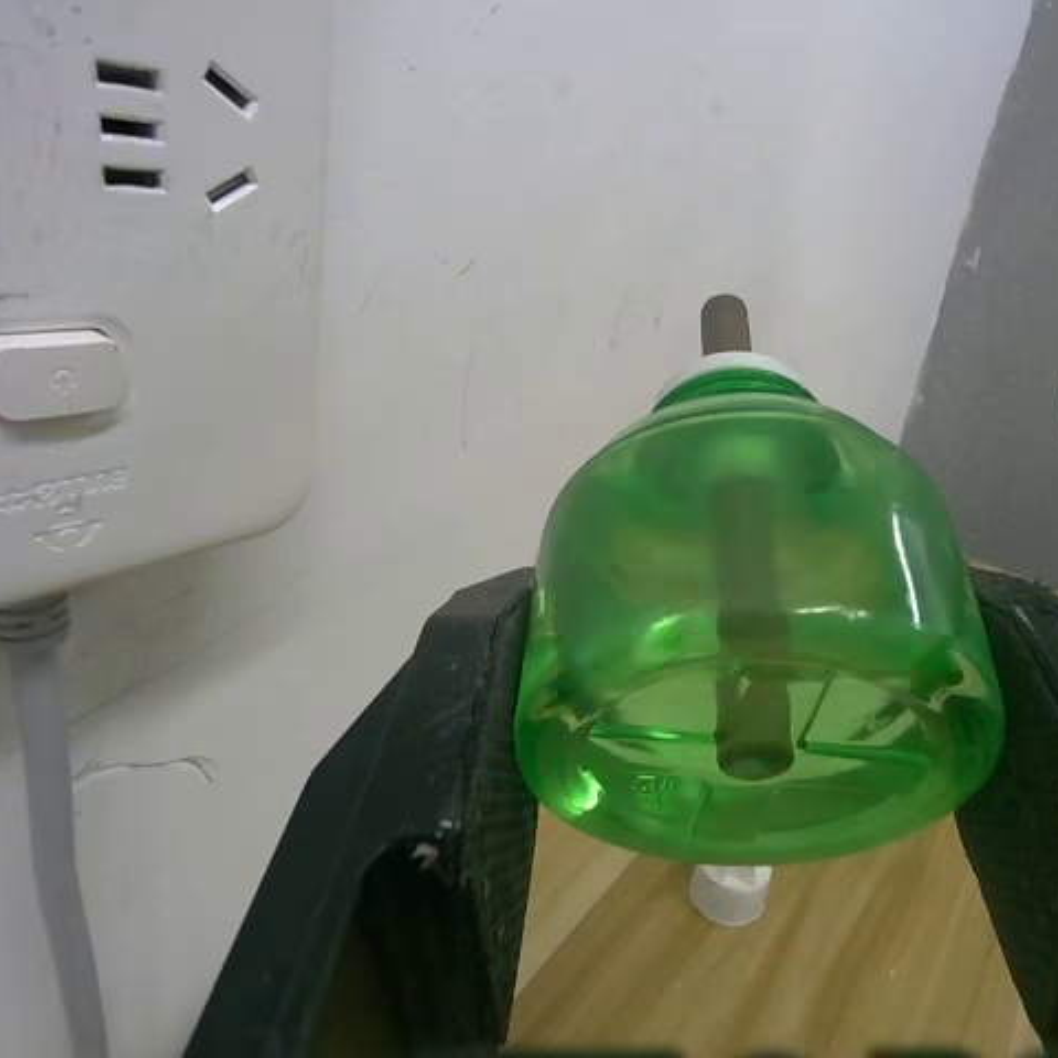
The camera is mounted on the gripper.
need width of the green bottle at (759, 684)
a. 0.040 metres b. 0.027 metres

a. 0.040 metres

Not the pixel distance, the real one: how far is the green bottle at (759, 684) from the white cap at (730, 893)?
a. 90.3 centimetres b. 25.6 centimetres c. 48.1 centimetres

b. 25.6 centimetres

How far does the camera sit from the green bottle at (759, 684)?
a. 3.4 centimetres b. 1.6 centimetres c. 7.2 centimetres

c. 7.2 centimetres

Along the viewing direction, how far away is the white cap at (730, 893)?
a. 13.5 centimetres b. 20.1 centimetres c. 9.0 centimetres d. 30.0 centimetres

d. 30.0 centimetres

